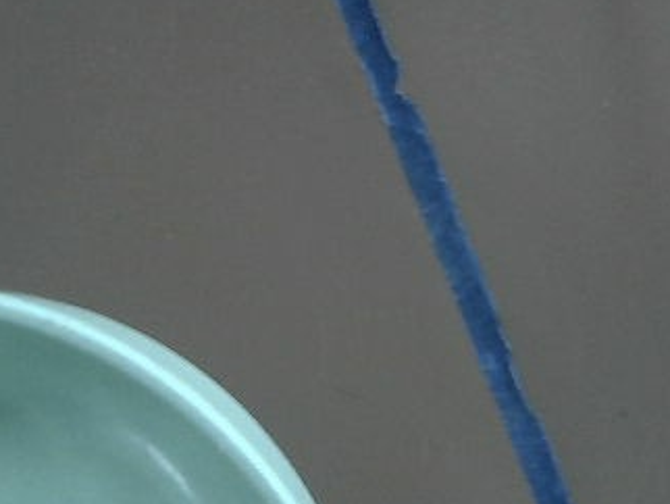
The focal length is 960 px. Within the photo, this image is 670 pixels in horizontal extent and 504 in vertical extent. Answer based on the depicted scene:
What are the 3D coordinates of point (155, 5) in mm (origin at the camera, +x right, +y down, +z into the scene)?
(-50, -68, 259)

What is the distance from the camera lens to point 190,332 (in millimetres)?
286

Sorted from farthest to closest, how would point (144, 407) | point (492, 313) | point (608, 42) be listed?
1. point (492, 313)
2. point (608, 42)
3. point (144, 407)

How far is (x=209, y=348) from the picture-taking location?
28.7cm

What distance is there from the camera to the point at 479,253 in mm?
269

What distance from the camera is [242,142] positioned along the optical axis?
26.8 centimetres

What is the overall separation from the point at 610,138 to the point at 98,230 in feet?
0.478

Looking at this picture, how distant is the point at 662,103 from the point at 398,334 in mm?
95

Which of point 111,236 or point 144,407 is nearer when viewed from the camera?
point 144,407

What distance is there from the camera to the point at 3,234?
0.283m

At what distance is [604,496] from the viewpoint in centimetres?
28.5

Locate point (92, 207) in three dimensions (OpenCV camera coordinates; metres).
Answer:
(-0.071, -0.013, 0.278)

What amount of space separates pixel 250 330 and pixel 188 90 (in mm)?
72

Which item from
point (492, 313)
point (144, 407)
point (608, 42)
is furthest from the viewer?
point (492, 313)

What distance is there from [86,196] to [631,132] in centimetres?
15.3

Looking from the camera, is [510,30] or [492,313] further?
[492,313]

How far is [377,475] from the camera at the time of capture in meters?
0.292

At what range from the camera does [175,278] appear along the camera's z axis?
282mm

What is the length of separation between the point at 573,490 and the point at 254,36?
158 mm

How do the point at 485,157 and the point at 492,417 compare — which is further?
the point at 492,417

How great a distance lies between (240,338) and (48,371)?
96 mm

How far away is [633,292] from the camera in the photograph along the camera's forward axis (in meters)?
0.268

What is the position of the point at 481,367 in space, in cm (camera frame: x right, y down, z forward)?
(4.1, 3.3, 27.9)
